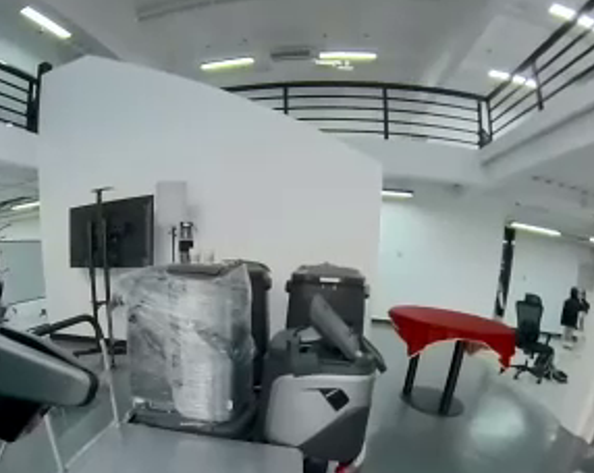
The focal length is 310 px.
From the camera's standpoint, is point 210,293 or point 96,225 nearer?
point 210,293

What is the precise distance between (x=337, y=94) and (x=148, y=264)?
152.57 inches

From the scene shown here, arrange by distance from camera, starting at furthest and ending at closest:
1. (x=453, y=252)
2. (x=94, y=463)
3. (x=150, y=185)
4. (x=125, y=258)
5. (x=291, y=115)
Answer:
(x=453, y=252), (x=291, y=115), (x=150, y=185), (x=125, y=258), (x=94, y=463)

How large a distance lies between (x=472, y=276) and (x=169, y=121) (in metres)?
5.650

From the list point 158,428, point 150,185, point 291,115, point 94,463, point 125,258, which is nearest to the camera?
point 94,463

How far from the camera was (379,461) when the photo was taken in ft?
5.323

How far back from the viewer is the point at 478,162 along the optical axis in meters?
4.826

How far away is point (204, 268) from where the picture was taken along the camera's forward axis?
1601mm

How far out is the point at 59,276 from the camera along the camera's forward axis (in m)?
3.352

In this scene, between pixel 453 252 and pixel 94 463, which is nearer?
pixel 94 463

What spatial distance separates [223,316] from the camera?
1582mm

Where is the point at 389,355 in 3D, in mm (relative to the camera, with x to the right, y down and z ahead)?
(1236, 1443, 3906)

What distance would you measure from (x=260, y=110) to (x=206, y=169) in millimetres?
793

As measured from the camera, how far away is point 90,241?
9.505 ft

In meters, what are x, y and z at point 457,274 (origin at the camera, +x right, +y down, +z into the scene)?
(3.026, 0.571, 5.973)

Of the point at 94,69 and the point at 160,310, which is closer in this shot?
the point at 160,310

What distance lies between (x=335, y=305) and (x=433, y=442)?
1.207 meters

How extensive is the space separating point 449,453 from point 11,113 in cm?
593.5

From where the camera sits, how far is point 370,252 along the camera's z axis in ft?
10.370

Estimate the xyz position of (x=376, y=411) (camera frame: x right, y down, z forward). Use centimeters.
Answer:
(70.9, 133.8, 230.3)

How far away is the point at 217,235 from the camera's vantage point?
3237 mm

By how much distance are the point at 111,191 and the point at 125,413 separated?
2.612 metres

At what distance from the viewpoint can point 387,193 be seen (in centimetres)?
573.0
